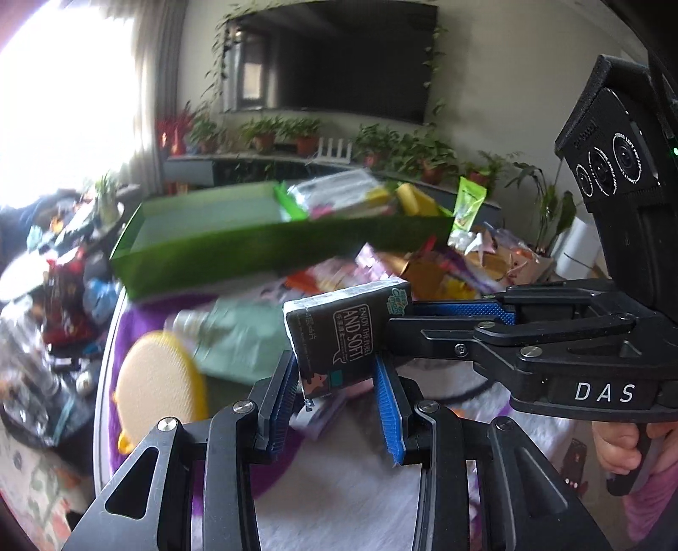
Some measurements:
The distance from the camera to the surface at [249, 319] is 0.221 metres.
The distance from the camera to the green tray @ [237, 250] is 0.308 metres.
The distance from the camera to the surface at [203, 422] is 0.070 metres.
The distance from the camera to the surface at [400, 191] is 0.419 metres.
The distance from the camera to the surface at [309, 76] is 1.340 metres.
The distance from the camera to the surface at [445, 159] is 1.214 metres.
